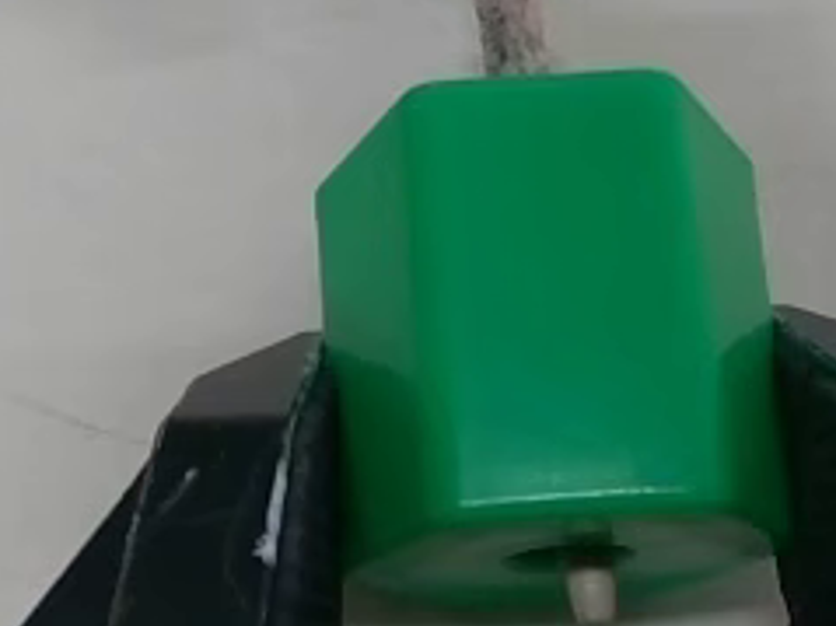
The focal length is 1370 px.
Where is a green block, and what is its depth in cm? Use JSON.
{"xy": [543, 257], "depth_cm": 8.4}
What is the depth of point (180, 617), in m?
0.07
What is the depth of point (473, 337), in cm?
8.2
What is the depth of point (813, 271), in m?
0.10
